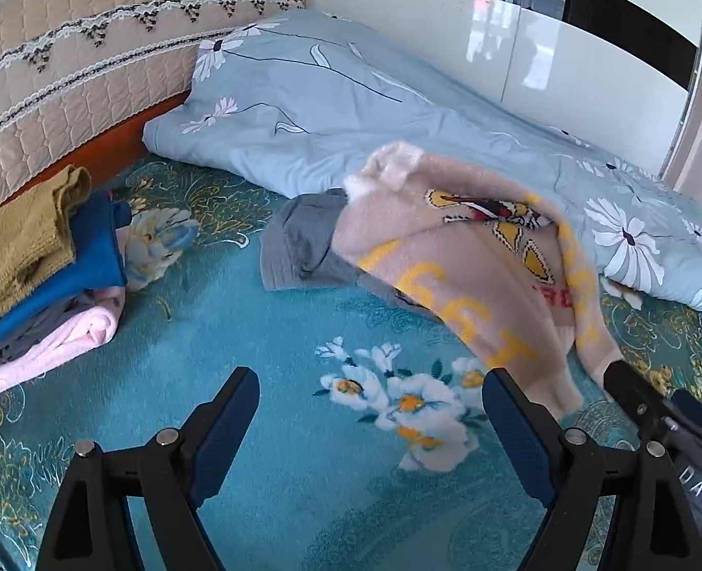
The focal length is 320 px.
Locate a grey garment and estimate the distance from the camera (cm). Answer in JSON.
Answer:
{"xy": [303, 251], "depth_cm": 39.5}

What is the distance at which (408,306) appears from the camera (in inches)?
14.38

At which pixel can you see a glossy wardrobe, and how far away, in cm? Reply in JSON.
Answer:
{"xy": [551, 49], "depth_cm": 92.4}

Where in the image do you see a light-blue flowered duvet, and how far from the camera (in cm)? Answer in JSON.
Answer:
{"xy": [319, 106], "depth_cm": 62.0}

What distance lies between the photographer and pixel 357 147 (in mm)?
555

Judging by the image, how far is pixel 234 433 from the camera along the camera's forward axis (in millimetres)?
90

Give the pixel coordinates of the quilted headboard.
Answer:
[60,59]

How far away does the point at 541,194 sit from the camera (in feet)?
1.59

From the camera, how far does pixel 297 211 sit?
427 millimetres

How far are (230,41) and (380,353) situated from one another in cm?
84.7

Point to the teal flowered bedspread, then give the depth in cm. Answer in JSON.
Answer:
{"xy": [277, 334], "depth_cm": 34.7}

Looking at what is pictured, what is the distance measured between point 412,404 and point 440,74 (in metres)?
0.93

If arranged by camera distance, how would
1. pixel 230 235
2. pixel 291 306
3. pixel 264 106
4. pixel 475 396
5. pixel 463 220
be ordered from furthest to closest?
pixel 264 106
pixel 230 235
pixel 291 306
pixel 463 220
pixel 475 396

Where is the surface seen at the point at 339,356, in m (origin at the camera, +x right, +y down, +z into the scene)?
(-0.012, 0.075, 0.332)

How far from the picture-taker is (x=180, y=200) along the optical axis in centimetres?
53.3

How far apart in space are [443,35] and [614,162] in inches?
37.32

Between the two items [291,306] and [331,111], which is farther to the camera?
[331,111]

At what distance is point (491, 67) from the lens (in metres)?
1.12

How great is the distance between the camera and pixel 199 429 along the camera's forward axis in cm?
7.5

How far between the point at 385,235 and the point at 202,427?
0.974ft

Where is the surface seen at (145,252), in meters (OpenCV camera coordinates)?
(-0.334, -0.052, 0.434)

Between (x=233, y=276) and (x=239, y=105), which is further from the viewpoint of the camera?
(x=239, y=105)

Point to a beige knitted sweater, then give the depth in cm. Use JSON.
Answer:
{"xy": [479, 266], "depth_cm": 31.8}
